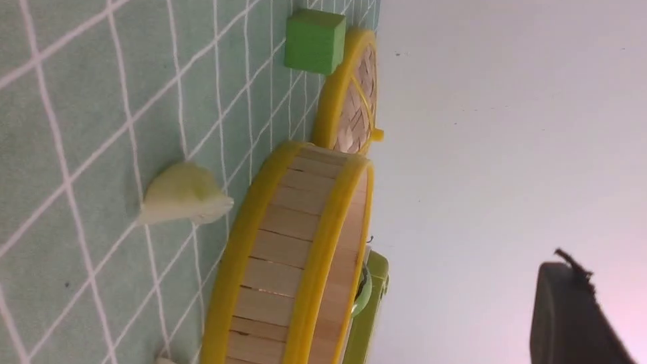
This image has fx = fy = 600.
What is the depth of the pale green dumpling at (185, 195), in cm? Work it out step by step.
Physical span ~ 3.0 cm
Endpoints: (185, 161), (185, 219)
Span in pixels = 219 - 161 = 58 px
Depth = focal length * physical span / span in pixels = 600 * 3.0 / 58 = 31.0 cm
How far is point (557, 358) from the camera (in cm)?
8.9
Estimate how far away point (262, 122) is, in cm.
43.9
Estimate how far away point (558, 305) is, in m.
0.099
